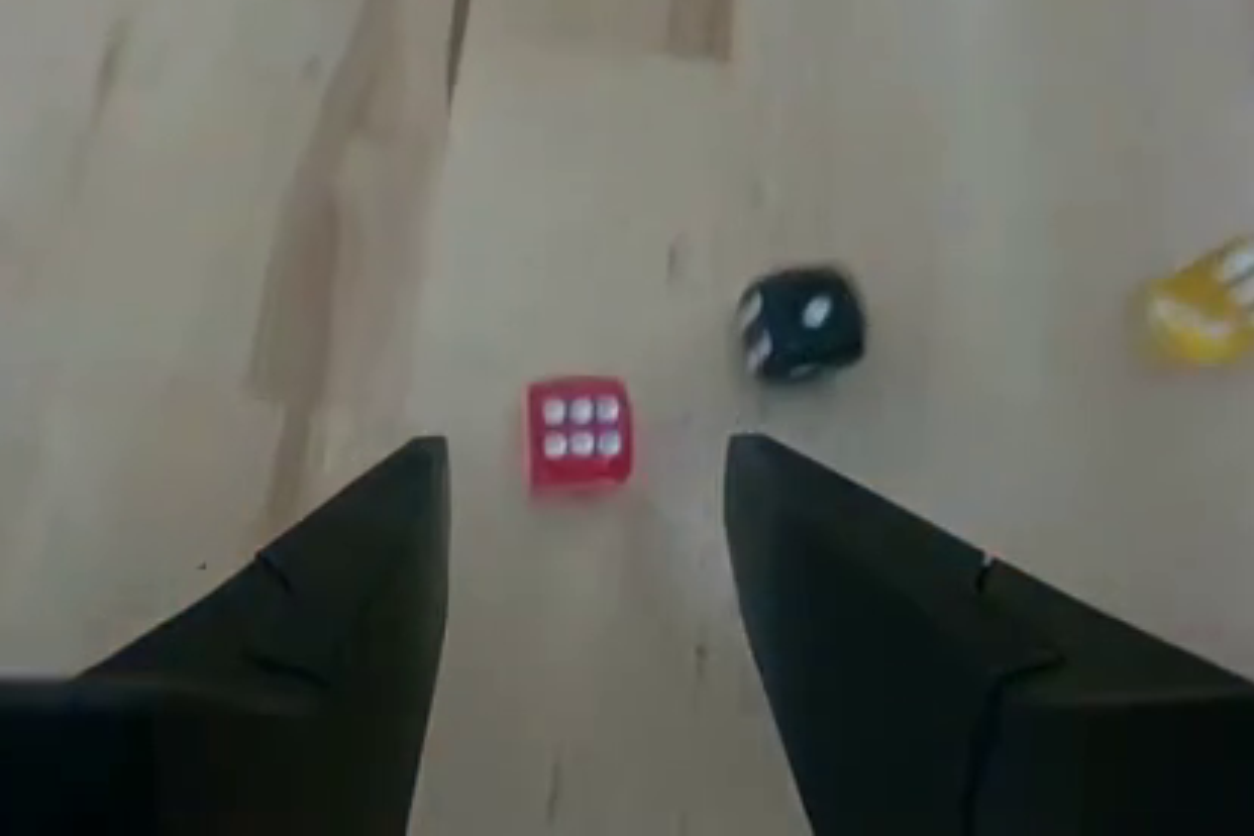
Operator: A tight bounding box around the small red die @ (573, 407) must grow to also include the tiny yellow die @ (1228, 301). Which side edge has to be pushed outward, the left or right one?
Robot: right
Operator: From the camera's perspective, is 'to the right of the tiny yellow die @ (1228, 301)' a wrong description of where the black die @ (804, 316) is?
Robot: yes
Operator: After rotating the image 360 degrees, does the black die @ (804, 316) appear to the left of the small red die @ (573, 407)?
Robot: no
